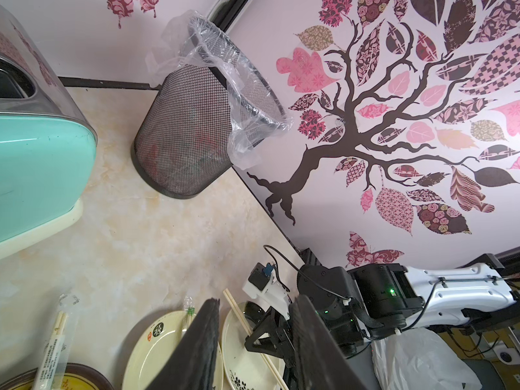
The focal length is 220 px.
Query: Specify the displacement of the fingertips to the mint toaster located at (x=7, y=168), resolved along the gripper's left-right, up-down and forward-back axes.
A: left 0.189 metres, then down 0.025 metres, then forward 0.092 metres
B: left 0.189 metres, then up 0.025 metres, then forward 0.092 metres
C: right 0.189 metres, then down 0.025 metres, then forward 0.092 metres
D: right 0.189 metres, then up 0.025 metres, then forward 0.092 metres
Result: B
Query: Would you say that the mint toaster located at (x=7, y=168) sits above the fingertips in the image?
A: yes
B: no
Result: A
